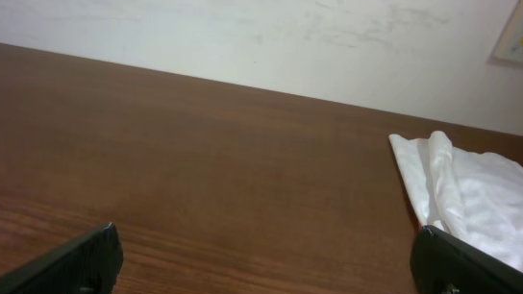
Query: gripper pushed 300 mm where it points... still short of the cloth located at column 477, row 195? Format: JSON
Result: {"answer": false}
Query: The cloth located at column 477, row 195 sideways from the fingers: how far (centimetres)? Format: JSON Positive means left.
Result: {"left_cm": -26.4}
